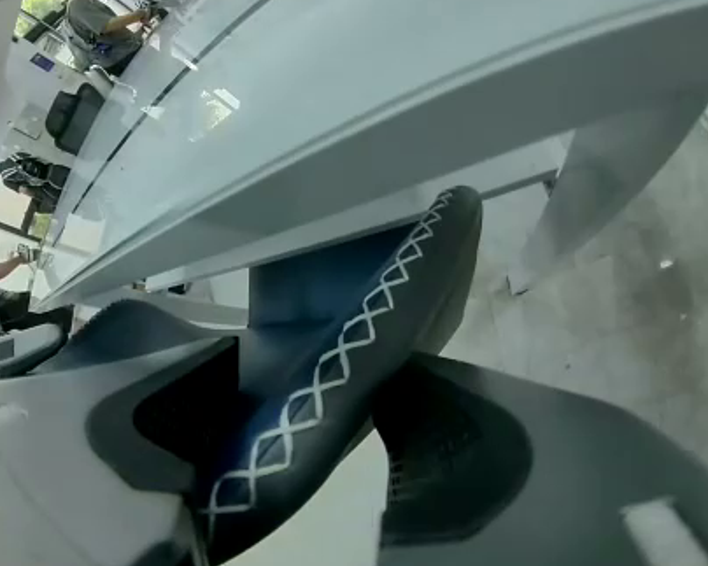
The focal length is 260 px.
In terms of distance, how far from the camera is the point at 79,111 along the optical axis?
0.92 meters

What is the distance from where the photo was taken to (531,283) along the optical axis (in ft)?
2.18

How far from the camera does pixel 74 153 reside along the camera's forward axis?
3.499 feet

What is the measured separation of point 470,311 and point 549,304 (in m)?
0.21

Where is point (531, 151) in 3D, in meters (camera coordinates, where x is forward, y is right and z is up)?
(0.187, 0.152, 0.100)

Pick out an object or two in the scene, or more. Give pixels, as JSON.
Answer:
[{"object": "backrest", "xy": [351, 323]}, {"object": "tabletop", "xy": [456, 4]}]

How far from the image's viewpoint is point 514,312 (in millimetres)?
678

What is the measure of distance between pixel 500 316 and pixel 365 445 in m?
0.53

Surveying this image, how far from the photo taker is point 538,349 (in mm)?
640

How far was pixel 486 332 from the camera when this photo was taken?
2.311ft

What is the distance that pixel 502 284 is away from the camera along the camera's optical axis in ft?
2.29

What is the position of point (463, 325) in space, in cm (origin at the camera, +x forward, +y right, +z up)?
(73.1, 29.8, -12.0)

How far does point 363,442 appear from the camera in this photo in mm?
788
